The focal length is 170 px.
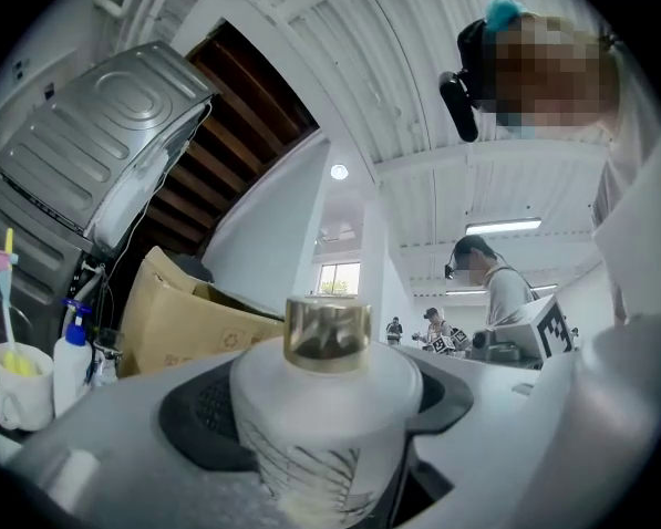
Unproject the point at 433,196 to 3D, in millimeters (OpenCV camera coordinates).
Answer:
(1386, -917, 1986)

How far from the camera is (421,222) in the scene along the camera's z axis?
99.45 inches

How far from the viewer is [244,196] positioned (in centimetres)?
182.5

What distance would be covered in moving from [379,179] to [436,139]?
748mm

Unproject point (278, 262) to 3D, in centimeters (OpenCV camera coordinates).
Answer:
(-30.7, -1.1, 95.7)

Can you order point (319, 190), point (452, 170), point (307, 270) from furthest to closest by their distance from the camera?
point (452, 170) → point (319, 190) → point (307, 270)

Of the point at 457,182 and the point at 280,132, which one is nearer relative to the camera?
the point at 280,132

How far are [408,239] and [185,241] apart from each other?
3.49 metres

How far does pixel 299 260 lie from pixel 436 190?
81.91 inches

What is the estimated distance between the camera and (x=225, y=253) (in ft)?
4.79

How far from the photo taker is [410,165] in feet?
4.92

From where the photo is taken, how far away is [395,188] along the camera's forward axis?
2.02 metres

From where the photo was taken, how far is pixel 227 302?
1.906ft

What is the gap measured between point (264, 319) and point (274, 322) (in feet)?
0.10

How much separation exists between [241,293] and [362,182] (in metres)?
1.60

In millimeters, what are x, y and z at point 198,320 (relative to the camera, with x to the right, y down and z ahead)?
(-248, 105, 255)

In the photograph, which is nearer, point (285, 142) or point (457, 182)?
point (285, 142)

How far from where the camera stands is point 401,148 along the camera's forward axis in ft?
4.97

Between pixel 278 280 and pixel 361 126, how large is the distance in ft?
5.35

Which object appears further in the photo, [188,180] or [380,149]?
[380,149]

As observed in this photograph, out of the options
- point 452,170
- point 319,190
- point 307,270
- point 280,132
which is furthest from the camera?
point 452,170

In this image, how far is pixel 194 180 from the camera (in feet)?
4.07

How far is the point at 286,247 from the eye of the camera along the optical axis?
0.98 m
